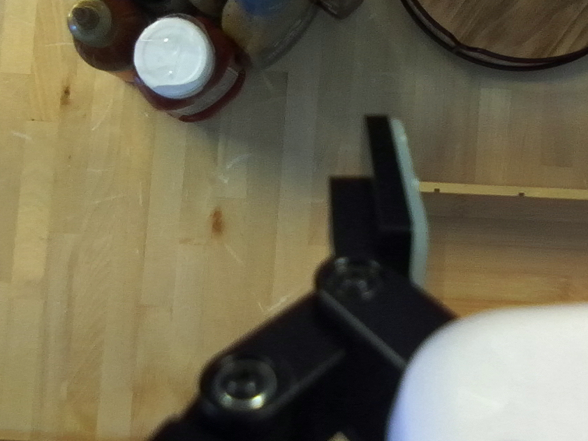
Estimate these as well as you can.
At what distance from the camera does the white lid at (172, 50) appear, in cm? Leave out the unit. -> 49.4
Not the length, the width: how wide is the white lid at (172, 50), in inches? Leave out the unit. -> 2.2
